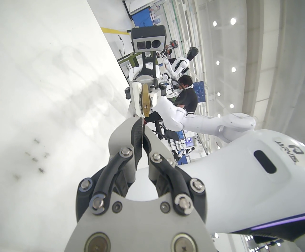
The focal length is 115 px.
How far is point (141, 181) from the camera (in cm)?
39.2
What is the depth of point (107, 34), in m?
2.136
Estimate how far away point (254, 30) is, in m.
2.606
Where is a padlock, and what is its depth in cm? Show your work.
Location: (145, 104)
Edge pixels: (146, 83), (146, 117)
Apparent size = 117 - 83 = 34 px
Physical size ≈ 5.4 cm
Distance from the camera = focal length * physical size / apparent size = 115 * 5.4 / 34 = 18.3 cm
